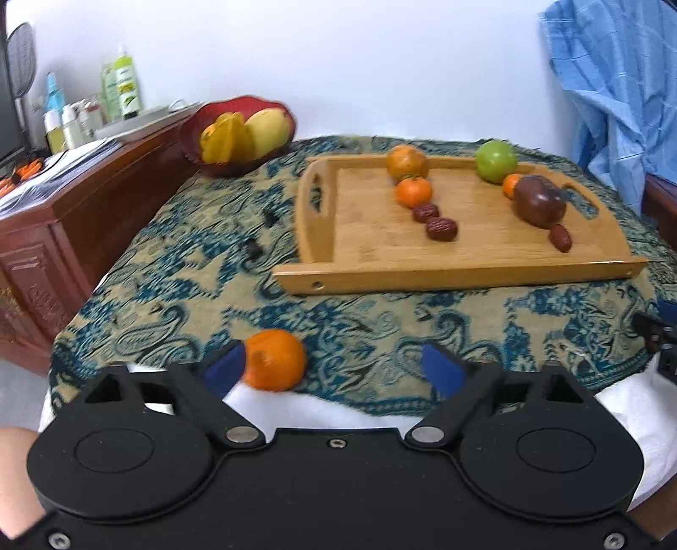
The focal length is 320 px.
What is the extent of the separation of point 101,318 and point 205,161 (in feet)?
1.058

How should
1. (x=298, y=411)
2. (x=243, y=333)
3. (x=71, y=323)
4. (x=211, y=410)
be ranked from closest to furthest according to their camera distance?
(x=211, y=410) → (x=298, y=411) → (x=243, y=333) → (x=71, y=323)

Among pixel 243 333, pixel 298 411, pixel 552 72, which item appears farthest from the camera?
pixel 552 72

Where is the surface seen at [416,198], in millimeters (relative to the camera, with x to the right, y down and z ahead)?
(81, -71, 314)

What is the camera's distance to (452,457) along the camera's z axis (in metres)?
0.052

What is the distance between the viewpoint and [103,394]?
71mm

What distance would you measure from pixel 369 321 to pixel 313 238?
3.30 inches

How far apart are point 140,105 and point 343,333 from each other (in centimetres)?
84.0

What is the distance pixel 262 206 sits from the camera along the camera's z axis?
367 mm

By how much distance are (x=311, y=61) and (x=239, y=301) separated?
24.40 inches

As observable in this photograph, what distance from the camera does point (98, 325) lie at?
24.0 cm

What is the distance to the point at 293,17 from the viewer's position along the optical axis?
0.547m

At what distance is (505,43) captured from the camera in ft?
1.793

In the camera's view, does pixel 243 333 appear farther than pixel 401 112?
No

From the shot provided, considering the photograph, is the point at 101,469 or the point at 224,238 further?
the point at 224,238

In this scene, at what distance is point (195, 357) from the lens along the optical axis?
0.208m

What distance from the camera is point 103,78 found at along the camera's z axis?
49.6 cm

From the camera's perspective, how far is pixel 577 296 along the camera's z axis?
22.2 cm

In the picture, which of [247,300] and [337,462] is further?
[247,300]

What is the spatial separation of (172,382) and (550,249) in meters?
0.325

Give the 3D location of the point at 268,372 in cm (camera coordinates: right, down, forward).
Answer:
(-3.9, 6.0, 16.9)

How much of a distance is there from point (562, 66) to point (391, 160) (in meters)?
0.622

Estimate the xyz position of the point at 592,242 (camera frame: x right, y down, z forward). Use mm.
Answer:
(288, -27, 270)
